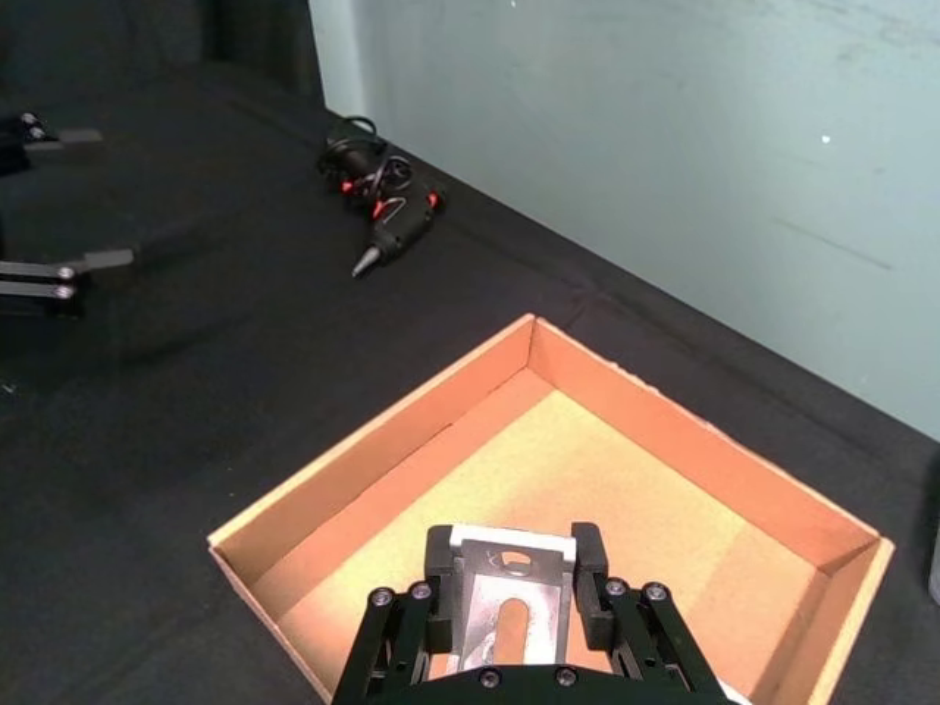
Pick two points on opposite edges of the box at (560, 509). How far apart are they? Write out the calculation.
Physical span: about 25.5 cm
Edge pixels: (255, 505), (847, 513)
Span in the image = sqrt((847 - 255)^2 + (513 - 505)^2) = 592 px
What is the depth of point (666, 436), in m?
0.302
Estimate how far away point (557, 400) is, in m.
0.337
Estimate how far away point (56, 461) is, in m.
0.286
